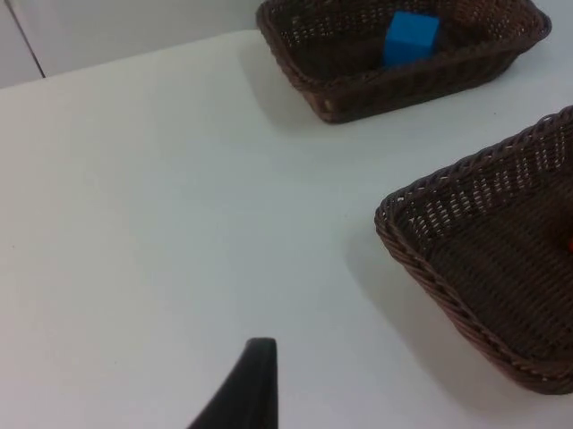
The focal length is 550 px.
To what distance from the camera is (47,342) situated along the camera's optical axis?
455mm

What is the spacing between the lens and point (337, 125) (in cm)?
61.1

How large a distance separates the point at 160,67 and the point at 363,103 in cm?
28.1

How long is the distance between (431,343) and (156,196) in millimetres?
302

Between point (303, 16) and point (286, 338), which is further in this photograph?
point (303, 16)

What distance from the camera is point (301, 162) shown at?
0.58 meters

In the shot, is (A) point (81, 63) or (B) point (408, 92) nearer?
(B) point (408, 92)

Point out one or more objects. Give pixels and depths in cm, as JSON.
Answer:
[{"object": "blue cube", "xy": [412, 38], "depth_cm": 58.8}]

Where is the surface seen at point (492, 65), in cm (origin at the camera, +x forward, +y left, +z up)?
(59.9, -21.9, 17.3)

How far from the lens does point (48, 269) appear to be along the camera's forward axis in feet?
1.66

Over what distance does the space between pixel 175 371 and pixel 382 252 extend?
204mm

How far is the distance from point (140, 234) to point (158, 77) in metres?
0.26

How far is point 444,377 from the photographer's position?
1.359 ft

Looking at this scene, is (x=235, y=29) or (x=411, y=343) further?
(x=235, y=29)

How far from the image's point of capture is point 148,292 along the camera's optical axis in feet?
1.58

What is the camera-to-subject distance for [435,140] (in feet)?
1.91

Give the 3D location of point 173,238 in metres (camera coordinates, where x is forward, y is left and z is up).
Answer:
(0.520, 0.111, -0.013)

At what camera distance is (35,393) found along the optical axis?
16.82 inches
